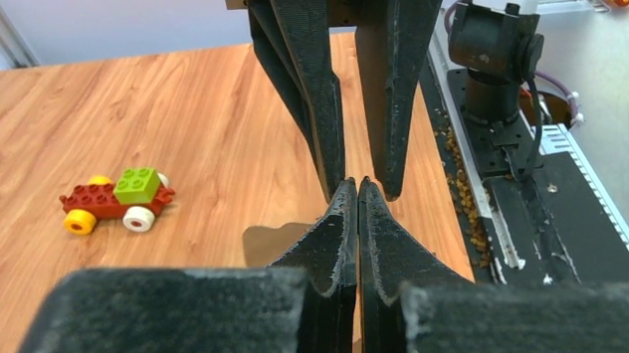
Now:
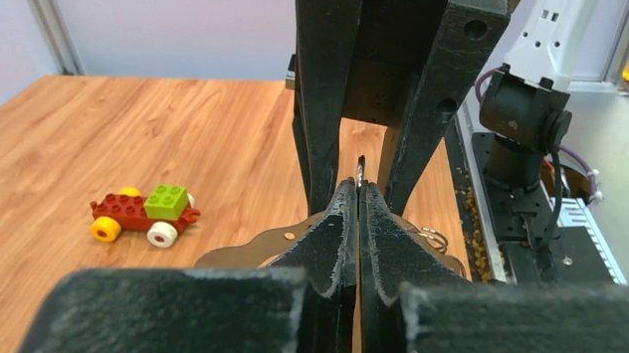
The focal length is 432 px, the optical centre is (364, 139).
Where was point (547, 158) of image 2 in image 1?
[524, 86]
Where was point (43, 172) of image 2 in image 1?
[8, 173]
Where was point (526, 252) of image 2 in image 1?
[511, 184]
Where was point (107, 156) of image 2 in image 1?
[73, 147]
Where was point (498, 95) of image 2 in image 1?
[464, 29]
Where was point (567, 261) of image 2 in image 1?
[552, 188]
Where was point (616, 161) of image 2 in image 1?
[596, 81]
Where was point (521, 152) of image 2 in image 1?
[496, 84]
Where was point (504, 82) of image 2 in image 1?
[468, 14]
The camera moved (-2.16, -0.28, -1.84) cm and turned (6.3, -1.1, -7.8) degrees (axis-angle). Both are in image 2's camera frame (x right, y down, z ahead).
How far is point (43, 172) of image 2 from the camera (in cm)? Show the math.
Same point in image 1: (8, 173)
Lens distortion: small
Without the rotation = (8, 173) rotated by (-6.3, 1.1, 7.8) degrees = (14, 172)
Shift in x = 14 - 43 = -29 px
Pixels from centre = 14 - 364 = -350 px
Depth = (focal length * move right - pixels from centre * move ahead) / shift = (432 * (-2.16) - (-350) * (-1.84)) / (-29) = (-933.12 - 644) / (-29) = -1577.12 / (-29) = 54.4 cm
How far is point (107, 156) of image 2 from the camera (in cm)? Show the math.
Same point in image 1: (73, 147)
Lens distortion: small
Without the rotation = (73, 147) rotated by (-6.3, 1.1, 7.8) degrees = (82, 155)
Shift in x = 82 - 107 = -25 px
Pixels from centre = 82 - 364 = -282 px
Depth = (focal length * move right - pixels from centre * move ahead) / shift = (432 * (-2.16) - (-282) * (-1.84)) / (-25) = (-933.12 - 518.88) / (-25) = -1452 / (-25) = 58.1 cm
